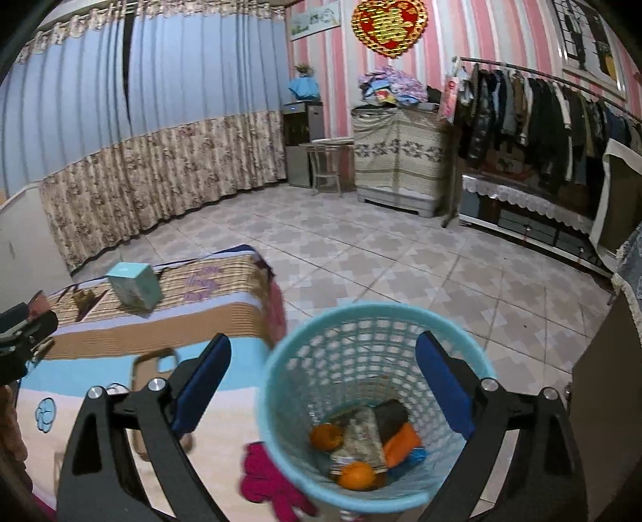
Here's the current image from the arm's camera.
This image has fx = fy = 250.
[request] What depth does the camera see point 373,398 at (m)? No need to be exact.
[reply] 0.40
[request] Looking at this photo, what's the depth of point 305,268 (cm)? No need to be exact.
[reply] 133
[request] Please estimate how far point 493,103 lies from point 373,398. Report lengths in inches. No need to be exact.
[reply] 71
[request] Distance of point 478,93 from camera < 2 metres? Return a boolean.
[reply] true
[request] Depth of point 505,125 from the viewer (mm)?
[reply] 1033
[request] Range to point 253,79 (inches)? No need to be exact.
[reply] 86
